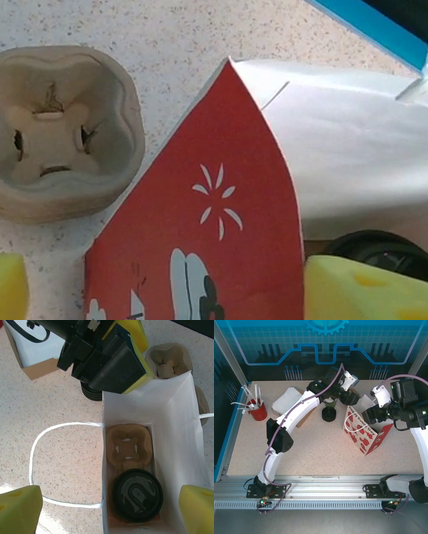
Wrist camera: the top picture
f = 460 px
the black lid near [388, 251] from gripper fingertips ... 0.20 m.
